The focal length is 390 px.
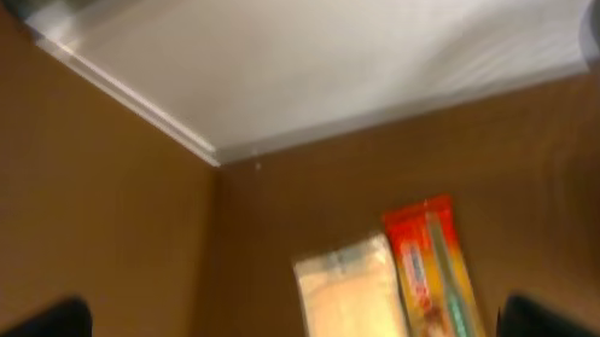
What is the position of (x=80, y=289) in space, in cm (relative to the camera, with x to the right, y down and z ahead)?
(-31.3, 17.3, 56.0)

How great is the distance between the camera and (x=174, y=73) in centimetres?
63.9

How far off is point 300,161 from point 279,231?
144 millimetres

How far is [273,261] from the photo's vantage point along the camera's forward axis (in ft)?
2.281

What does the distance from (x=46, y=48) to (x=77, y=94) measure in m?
0.076

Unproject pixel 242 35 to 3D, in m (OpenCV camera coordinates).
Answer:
(-0.082, -0.188, 0.562)

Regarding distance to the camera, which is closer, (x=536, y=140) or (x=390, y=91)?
(x=536, y=140)

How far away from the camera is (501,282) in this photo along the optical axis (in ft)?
1.634

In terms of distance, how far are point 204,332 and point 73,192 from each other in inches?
12.88

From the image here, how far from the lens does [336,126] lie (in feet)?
2.413

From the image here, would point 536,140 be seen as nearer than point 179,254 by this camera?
Yes

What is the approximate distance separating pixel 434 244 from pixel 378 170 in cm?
16.6

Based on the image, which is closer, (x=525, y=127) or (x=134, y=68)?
(x=525, y=127)

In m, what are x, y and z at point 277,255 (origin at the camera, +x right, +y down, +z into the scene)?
(-0.040, 0.155, 0.696)

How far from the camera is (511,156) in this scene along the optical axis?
56.6 centimetres

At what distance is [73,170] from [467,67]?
61.1cm

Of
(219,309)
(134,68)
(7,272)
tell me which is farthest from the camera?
(219,309)

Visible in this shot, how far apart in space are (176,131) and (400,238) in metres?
0.471

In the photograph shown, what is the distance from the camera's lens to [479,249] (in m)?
0.530

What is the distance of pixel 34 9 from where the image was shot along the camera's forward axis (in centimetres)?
55.1

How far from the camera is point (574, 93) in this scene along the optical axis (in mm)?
560

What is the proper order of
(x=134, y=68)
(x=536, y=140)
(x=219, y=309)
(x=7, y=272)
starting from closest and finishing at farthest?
(x=7, y=272) < (x=536, y=140) < (x=134, y=68) < (x=219, y=309)

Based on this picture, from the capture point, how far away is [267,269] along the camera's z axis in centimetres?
69.3
